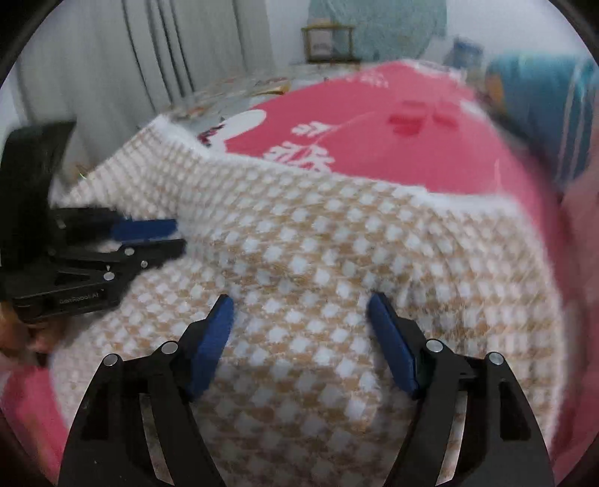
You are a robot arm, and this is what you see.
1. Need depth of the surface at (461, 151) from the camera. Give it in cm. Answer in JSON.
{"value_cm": 22.3}
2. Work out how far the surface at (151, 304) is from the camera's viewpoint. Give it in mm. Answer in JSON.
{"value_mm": 135}
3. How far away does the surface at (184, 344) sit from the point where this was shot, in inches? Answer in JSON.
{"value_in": 3.1}
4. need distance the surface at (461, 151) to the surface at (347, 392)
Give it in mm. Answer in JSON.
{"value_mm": 298}
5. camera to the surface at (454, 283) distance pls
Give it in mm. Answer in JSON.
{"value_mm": 100}
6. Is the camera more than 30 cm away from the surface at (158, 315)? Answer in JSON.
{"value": false}
